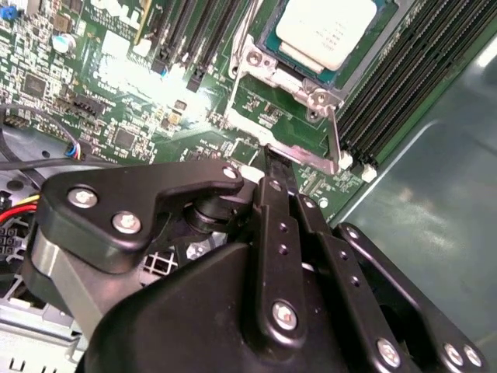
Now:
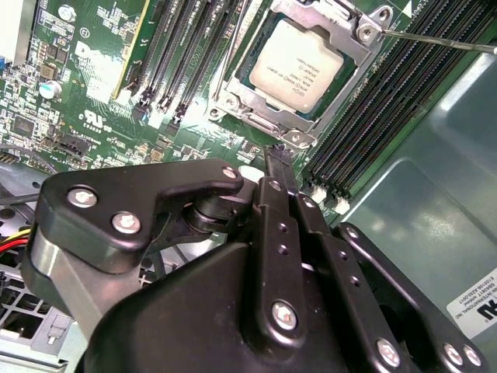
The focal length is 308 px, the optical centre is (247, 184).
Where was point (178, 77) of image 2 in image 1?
[200, 29]
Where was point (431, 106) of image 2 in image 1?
[465, 65]
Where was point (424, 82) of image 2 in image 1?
[459, 37]
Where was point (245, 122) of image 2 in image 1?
[268, 81]
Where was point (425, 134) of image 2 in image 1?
[459, 95]
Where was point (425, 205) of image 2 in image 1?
[462, 164]
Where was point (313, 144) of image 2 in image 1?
[339, 106]
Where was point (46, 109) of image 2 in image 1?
[59, 66]
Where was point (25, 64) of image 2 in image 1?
[37, 14]
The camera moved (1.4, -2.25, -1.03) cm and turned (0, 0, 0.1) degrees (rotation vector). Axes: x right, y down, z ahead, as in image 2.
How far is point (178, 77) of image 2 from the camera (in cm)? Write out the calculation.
Same point in image 1: (200, 29)
Lens distortion: small
With the camera's turn undone = (200, 29) rotated by (0, 0, -0.1) degrees = (200, 29)
Shift in y = 29 − 77 = -48 px
Pixels from centre = 29 − 184 = -155 px
Depth = (focal length × move down − pixels from centre × move ahead) ÷ shift = (308 × (-2.25) − (-155) × (-1.03)) ÷ (-48) = (-693 − 159.65) ÷ (-48) = -852.65 ÷ (-48) = 17.8 cm
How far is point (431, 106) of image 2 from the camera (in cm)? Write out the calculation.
Same point in image 1: (465, 65)
Lens distortion: small
With the camera's turn undone = (465, 65) rotated by (0, 0, -0.1) degrees = (465, 65)
Shift in y = 65 − 106 = -41 px
Pixels from centre = 65 − 184 = -119 px
Depth = (focal length × move down − pixels from centre × move ahead) ÷ shift = (308 × (-2.25) − (-119) × (-1.03)) ÷ (-41) = (-693 − 122.57) ÷ (-41) = -815.57 ÷ (-41) = 19.9 cm
